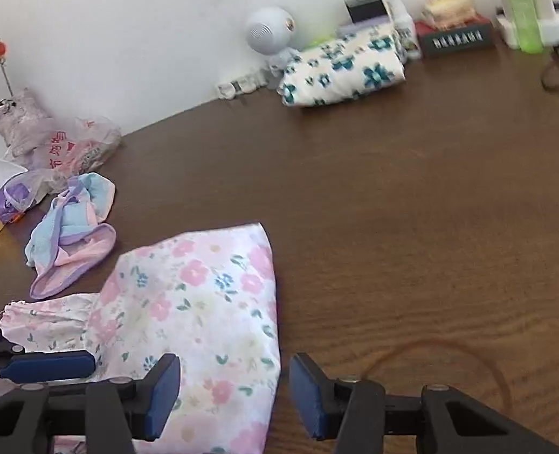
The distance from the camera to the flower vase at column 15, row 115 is 78.8 cm.
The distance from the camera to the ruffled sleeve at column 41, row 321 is 27.4 cm.
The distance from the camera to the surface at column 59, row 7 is 67.7 cm.
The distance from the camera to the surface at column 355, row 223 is 27.4 cm.
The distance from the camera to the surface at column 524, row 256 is 19.3 cm.
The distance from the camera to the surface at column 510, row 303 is 17.5 cm.
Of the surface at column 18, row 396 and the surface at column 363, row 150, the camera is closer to the surface at column 18, row 396.
